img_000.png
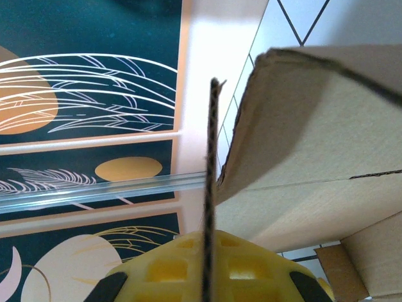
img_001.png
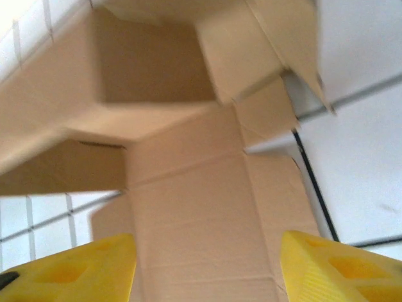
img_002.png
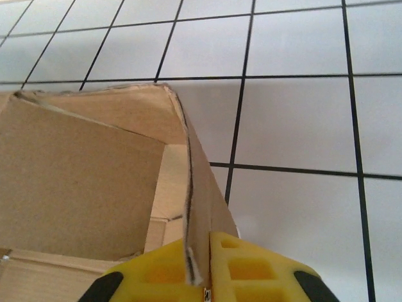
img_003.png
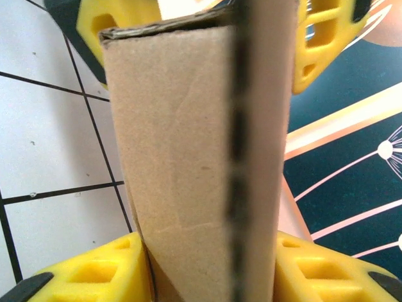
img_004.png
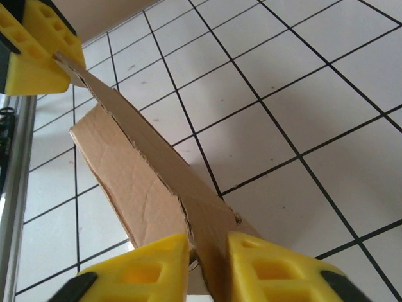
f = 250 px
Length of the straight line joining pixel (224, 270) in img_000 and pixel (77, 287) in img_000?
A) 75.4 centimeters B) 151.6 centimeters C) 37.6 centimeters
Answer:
A
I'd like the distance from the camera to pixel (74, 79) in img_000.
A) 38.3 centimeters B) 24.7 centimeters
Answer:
A
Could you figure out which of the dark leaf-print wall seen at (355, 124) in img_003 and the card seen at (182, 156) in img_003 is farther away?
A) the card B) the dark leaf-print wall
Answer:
B
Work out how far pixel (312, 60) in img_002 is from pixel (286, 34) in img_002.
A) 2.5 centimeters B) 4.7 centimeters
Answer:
B
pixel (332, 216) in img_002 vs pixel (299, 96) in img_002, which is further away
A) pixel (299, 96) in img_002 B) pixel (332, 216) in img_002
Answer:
A
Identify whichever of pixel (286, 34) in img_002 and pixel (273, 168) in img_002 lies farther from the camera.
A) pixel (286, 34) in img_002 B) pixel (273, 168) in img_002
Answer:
A
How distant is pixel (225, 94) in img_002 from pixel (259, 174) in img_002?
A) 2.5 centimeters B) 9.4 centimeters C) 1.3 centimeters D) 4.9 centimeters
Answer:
B
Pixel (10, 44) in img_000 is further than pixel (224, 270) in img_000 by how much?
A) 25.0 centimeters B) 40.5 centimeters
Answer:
A
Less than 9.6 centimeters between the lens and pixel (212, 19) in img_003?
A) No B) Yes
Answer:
B
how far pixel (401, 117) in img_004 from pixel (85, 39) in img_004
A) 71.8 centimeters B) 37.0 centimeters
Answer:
A
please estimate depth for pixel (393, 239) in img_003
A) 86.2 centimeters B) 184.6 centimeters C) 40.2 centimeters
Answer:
C
